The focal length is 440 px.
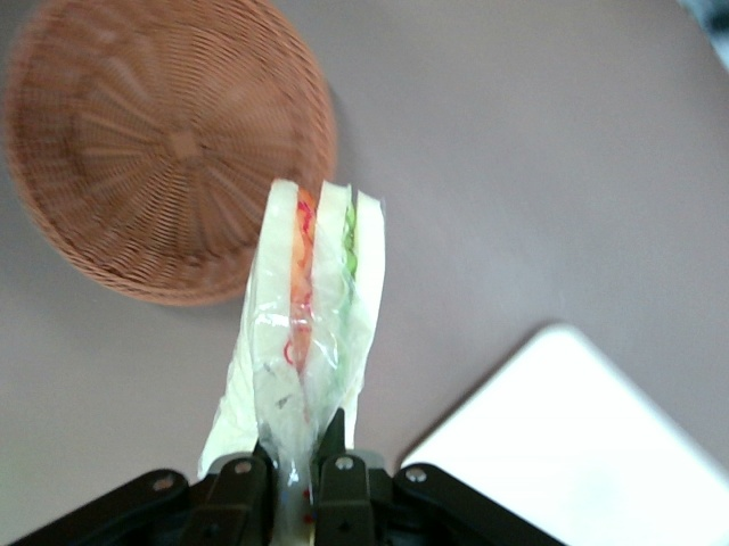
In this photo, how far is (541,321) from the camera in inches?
18.72

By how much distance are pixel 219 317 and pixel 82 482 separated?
0.273m

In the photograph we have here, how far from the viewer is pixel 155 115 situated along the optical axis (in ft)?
1.392

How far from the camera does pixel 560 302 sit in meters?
0.471

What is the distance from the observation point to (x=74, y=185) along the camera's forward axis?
42.9cm

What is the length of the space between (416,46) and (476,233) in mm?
192

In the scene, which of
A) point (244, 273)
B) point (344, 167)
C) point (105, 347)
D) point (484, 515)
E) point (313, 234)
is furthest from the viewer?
point (105, 347)

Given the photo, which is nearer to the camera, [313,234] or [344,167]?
[313,234]

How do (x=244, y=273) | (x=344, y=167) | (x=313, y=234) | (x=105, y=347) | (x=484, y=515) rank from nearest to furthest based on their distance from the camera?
1. (x=484, y=515)
2. (x=313, y=234)
3. (x=244, y=273)
4. (x=344, y=167)
5. (x=105, y=347)

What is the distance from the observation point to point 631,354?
481mm

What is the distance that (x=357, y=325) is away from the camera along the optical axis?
5.52 inches

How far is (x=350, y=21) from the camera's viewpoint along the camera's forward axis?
41.8 cm

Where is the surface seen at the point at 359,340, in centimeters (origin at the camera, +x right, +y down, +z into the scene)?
(-0.3, 2.0, 14.0)

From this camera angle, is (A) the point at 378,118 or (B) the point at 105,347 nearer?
(A) the point at 378,118

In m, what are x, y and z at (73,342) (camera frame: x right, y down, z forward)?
(-0.327, 0.071, 0.487)

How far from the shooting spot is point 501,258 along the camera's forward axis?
0.463m

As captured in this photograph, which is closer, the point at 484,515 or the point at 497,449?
the point at 484,515

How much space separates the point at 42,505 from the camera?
530mm

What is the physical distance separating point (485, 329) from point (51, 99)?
18.85 inches

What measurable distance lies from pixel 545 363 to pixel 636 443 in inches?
5.82

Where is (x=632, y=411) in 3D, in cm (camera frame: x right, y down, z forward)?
(29.7, 14.9, 49.2)

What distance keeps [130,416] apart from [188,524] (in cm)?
49.4

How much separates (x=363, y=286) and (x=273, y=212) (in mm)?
39
